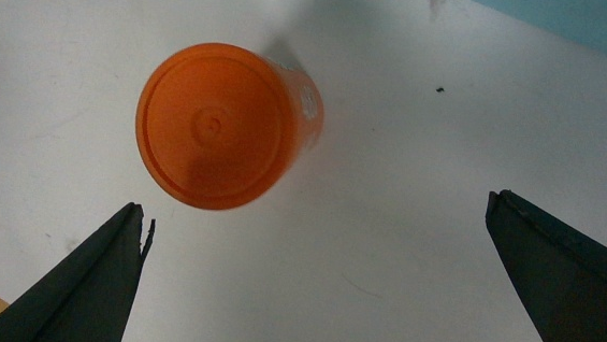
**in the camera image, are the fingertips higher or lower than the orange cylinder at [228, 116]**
The fingertips are lower in the camera image.

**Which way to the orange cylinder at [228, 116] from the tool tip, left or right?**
The answer is left.

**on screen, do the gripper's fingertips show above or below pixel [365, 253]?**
The gripper's fingertips appear above pixel [365, 253] in the 2D image.

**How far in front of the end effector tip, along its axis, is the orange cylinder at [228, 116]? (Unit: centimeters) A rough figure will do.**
2 cm.

